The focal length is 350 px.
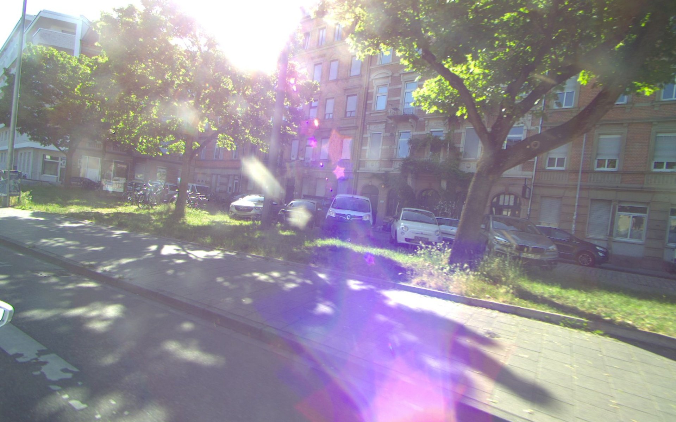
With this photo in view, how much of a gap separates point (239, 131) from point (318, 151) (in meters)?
17.7

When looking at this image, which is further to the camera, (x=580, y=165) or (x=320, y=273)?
(x=580, y=165)

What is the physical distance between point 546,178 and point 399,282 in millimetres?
17995

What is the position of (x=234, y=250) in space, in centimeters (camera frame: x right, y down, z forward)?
(-258, 71, 853)

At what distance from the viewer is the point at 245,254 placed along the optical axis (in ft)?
26.9

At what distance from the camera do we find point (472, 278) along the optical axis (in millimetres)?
6196

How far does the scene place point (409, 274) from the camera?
652 cm

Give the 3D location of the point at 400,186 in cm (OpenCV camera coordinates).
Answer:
(451, -241, 2571)

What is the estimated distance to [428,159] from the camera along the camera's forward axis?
82.7ft

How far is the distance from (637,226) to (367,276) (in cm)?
2332

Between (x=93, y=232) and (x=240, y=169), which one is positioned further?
(x=240, y=169)

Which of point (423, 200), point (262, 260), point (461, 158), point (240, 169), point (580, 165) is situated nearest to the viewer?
point (262, 260)

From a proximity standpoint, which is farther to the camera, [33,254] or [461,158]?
[461,158]

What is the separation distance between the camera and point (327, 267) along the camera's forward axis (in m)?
7.45

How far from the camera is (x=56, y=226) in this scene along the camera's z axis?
30.9 feet

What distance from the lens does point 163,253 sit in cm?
764

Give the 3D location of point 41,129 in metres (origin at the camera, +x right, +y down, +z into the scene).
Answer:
(-24.74, -7.24, 28.78)

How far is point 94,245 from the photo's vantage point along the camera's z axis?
7.68 meters

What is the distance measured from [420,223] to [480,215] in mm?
4882

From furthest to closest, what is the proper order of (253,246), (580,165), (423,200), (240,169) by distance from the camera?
(240,169) → (423,200) → (580,165) → (253,246)

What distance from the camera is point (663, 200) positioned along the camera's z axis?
17.2m

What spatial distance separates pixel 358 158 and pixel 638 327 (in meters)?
25.1

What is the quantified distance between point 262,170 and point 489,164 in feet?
104
